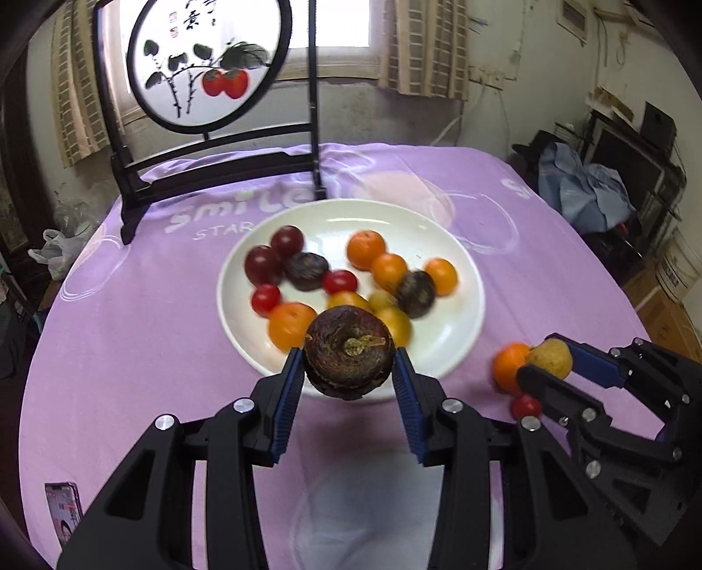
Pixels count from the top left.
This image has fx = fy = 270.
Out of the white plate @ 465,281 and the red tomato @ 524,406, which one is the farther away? The white plate.
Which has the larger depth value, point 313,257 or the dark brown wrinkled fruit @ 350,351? Point 313,257.
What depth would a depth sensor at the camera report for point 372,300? About 0.229 metres.
